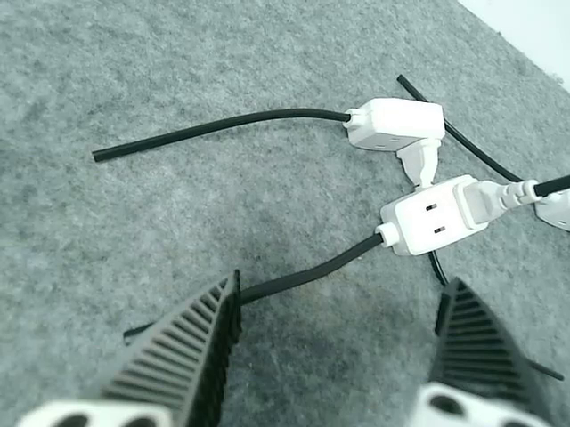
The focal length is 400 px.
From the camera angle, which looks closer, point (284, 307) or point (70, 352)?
point (70, 352)

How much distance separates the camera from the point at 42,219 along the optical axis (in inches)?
5.67

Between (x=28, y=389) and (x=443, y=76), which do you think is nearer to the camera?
(x=28, y=389)

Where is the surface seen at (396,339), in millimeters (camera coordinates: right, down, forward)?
(54, 59, 191)

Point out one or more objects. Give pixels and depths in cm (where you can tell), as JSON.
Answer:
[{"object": "socket cable", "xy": [312, 271]}, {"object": "angled plug", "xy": [394, 124], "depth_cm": 21.1}]

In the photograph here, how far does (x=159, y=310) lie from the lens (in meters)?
0.149

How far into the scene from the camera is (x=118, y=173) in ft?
0.533

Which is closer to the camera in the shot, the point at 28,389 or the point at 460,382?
the point at 460,382

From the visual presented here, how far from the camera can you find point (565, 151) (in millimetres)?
344

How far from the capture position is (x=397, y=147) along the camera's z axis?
0.232m

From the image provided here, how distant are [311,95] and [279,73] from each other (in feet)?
0.072

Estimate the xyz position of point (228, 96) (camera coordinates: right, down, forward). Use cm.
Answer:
(-2.7, -6.0, 20.3)

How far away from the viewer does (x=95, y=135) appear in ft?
0.539

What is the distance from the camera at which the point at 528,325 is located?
0.237m

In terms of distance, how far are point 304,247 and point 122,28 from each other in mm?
134

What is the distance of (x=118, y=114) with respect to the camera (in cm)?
17.2

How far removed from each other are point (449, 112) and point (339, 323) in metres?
0.187

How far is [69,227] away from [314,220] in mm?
106
